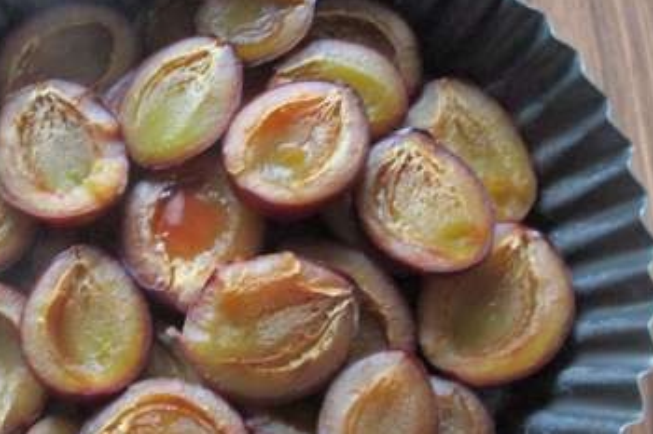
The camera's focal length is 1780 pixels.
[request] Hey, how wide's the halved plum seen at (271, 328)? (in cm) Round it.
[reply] approximately 4 centimeters
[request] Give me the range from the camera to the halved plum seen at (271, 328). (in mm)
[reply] approximately 490 millimeters
